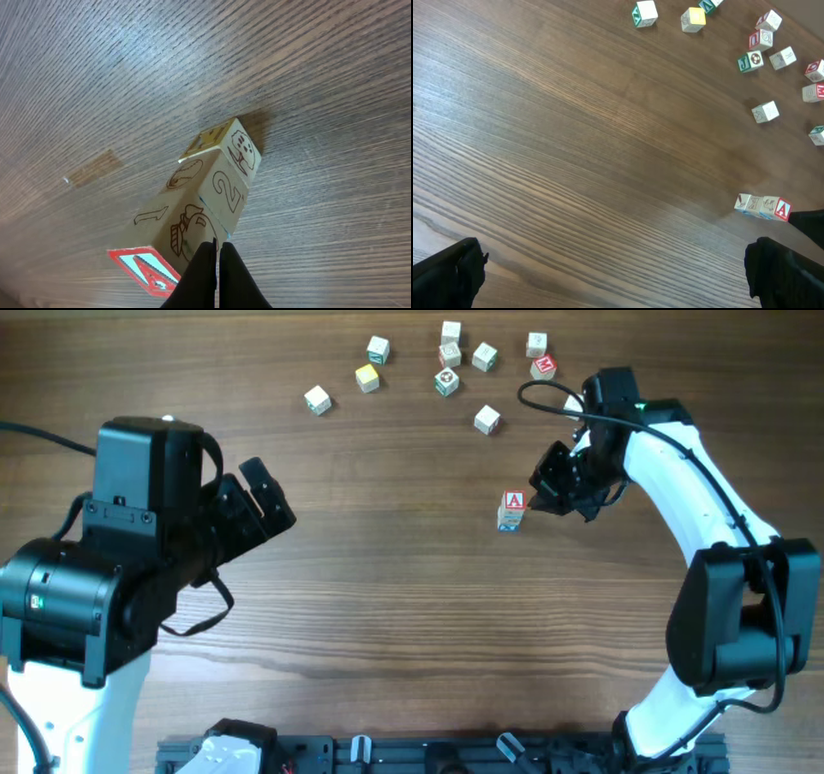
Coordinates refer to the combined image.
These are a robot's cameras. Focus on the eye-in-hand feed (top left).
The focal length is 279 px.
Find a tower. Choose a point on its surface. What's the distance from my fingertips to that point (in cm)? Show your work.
Where the fingertips would meet: at (216, 255), depth ≈ 9.5 cm
Tower: at (202, 205), depth ≈ 11.4 cm
Forward = object depth - fingertip depth = 11.4 - 9.5 = 1.9 cm
Right of the fingertips ≈ -0.6 cm
Down from the fingertips ≈ -1.3 cm
Straight-line distance = √(forward² + right² + down²) = √(1.9² + (-0.6)² + (-1.3)²) = 2.4 cm
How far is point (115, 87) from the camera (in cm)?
17.8
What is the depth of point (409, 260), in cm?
17.3
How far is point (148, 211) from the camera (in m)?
0.12
